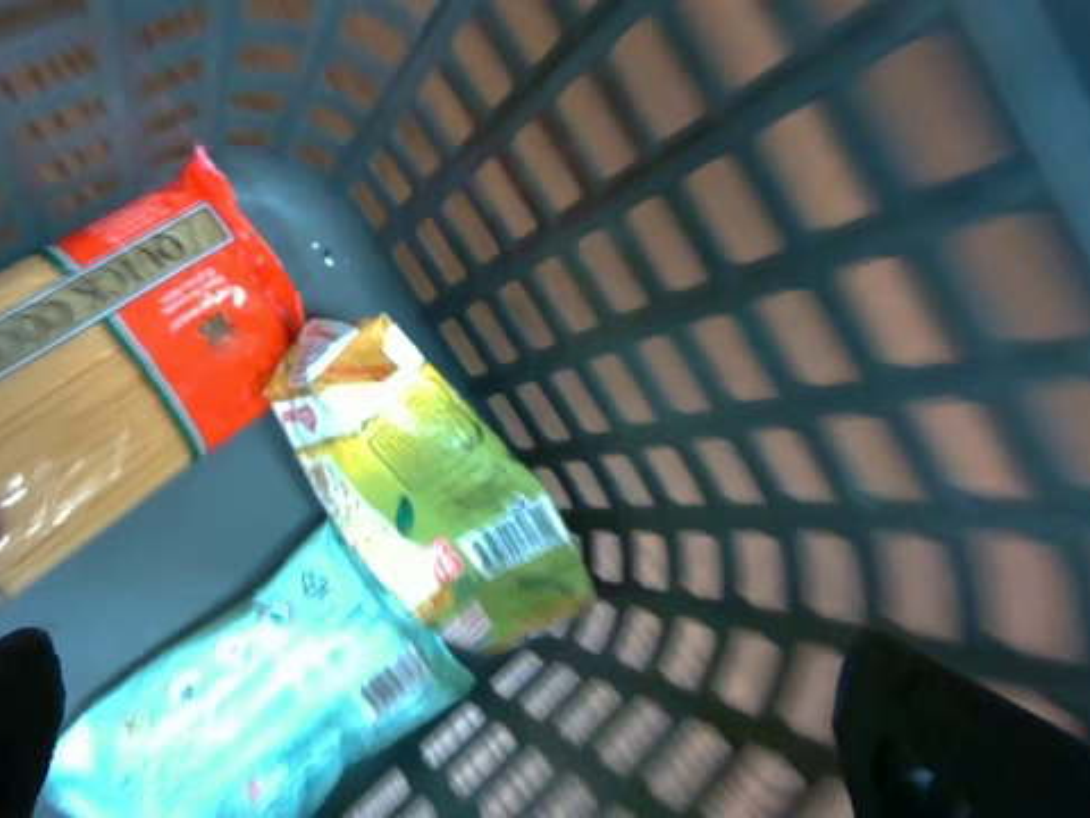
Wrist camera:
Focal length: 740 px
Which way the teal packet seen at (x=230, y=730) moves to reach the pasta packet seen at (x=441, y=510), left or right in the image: right.
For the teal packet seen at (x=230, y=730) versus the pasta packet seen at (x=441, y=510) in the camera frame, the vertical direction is down.
